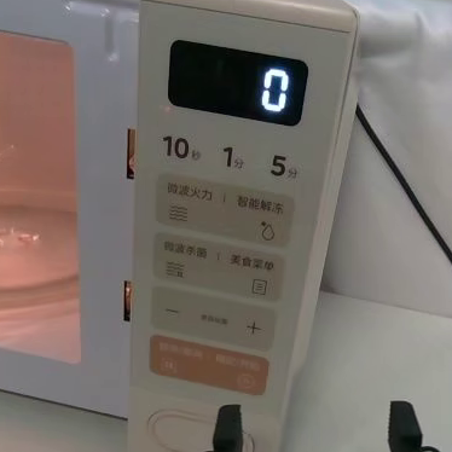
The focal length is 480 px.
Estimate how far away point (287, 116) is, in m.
0.186
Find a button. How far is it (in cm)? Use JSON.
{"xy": [187, 313], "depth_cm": 22.7}
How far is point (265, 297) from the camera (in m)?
0.218
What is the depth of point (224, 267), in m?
0.215
